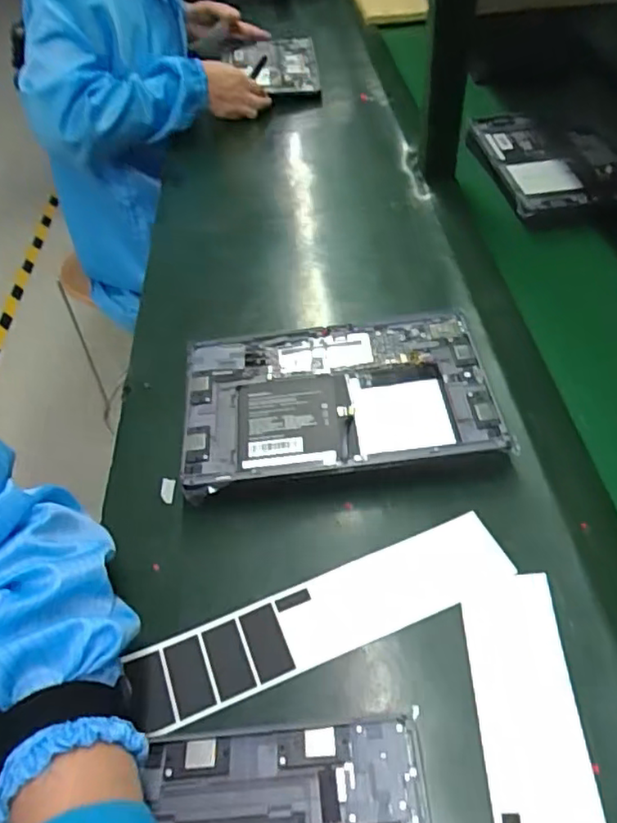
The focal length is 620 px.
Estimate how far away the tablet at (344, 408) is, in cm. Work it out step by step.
Endpoints: (184, 425), (486, 376)
True size ≈ 26.3 cm
Size in the image = √((486 − 184)² + (425 − 376)²) = 306 px
Depth = focal length × true size ÷ size in the image = 620 × 26.3 ÷ 306 = 53.3 cm
